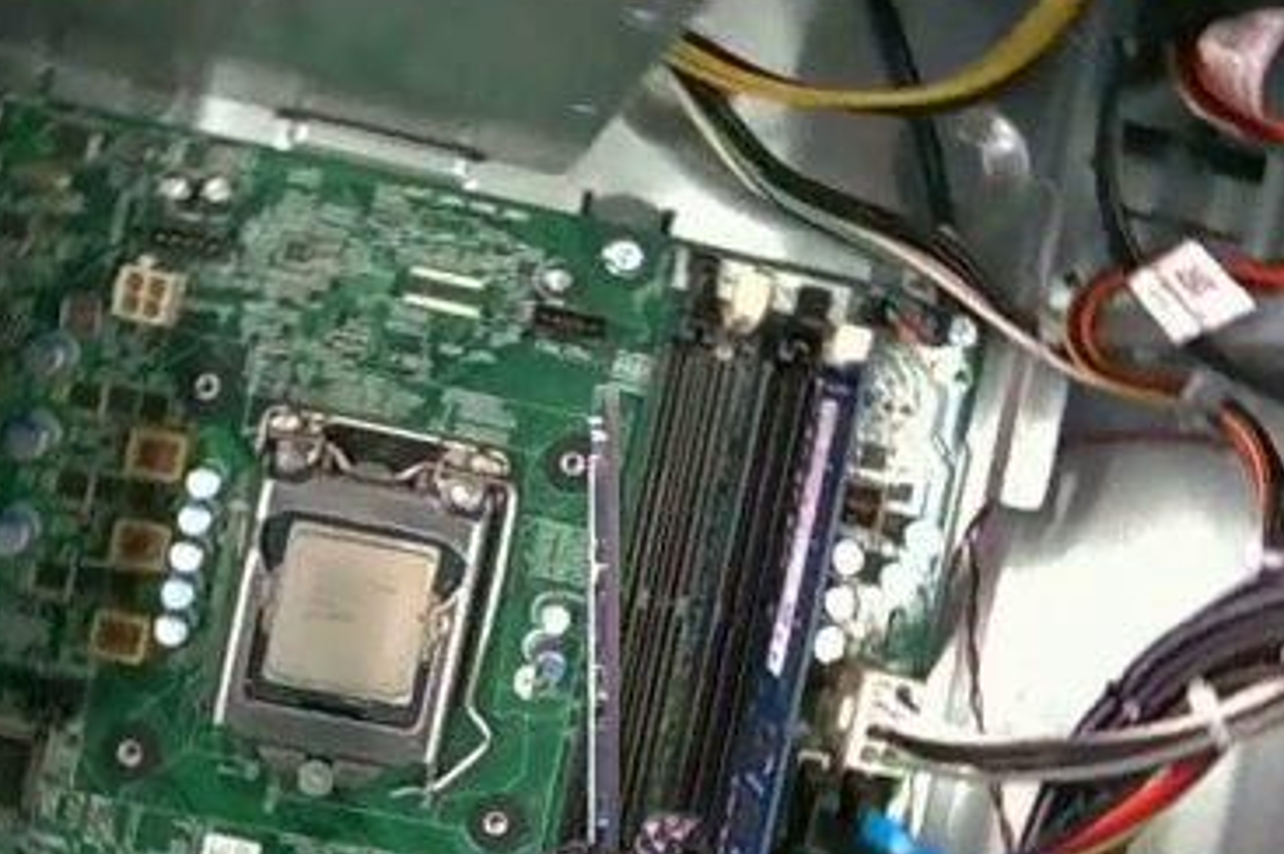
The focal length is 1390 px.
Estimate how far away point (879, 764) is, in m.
0.265
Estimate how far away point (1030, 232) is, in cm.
29.9
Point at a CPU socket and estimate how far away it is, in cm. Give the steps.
Pixel: (383, 526)
Endpoints: (331, 756), (396, 430)
Size in the image = √((396 − 331)² + (756 − 430)²) = 332 px
Real size ≈ 6.6 cm
Distance = focal length × real size / size in the image = 1390 × 6.6 / 332 = 27.6 cm
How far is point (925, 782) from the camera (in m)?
0.299
